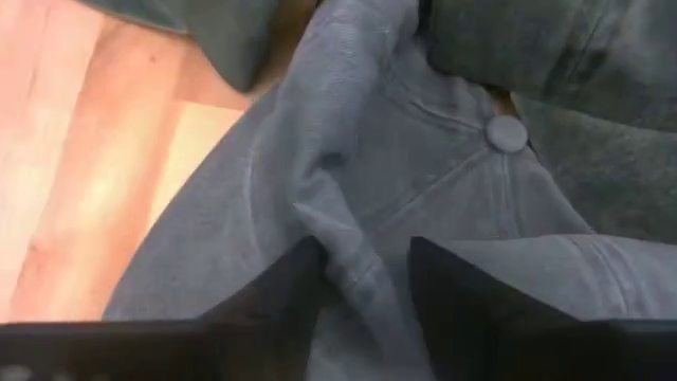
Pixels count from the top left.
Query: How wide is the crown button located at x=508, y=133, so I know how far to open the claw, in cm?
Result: 1.9 cm
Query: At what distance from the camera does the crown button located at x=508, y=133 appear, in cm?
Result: 15.2 cm
